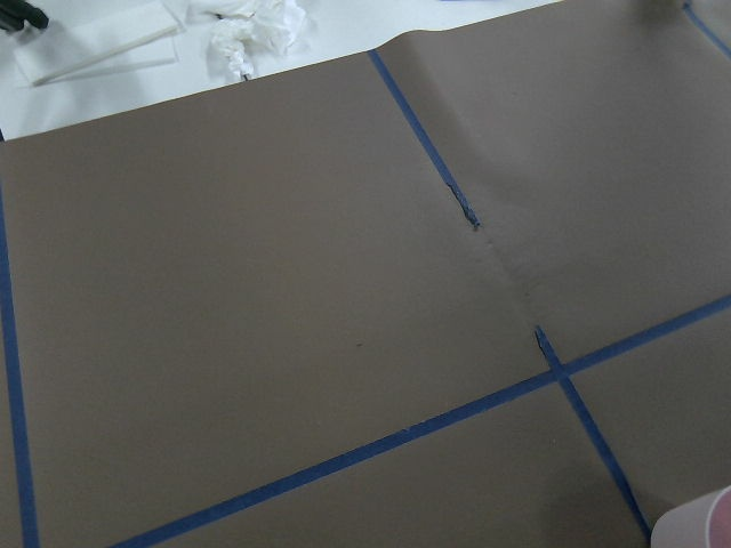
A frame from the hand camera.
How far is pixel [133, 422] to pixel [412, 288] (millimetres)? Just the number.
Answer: 243
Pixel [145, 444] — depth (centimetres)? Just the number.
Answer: 38.7
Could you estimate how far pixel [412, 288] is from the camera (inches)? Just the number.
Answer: 17.9
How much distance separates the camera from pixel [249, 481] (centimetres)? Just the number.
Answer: 38.0
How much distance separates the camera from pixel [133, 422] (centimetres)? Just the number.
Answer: 39.4
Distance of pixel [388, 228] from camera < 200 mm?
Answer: No.
